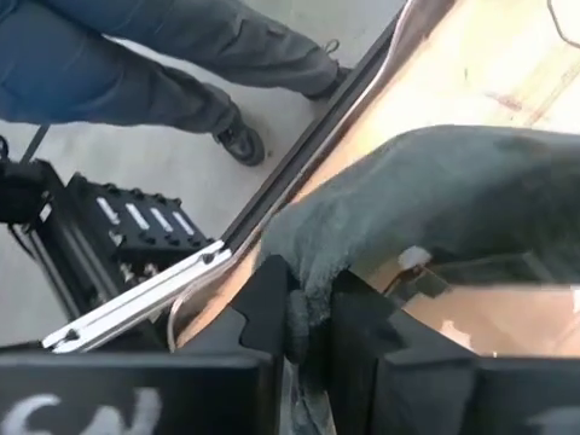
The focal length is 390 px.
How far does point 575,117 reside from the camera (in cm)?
25.1

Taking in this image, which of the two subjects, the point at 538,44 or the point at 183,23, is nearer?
the point at 538,44

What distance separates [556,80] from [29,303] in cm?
217.0

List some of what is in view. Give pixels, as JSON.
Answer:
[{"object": "grey hat", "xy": [503, 206]}]

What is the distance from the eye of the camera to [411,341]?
0.210 ft

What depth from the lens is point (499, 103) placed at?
271 mm

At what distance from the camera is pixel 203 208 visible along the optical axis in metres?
1.47

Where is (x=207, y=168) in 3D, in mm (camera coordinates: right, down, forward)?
(-322, -188, 1489)

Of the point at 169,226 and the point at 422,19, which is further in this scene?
the point at 169,226

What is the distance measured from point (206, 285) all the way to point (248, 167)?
1.10m

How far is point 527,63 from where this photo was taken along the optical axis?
0.877 feet

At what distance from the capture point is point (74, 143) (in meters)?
1.90

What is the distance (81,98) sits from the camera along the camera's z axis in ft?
2.65

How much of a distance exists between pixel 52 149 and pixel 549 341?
2.29 meters

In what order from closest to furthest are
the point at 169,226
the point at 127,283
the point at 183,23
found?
the point at 127,283 < the point at 169,226 < the point at 183,23

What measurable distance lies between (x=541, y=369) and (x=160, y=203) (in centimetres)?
55.2

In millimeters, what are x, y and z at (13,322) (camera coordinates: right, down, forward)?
(-1384, 524, 1838)

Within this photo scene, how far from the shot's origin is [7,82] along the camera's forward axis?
2.248 feet
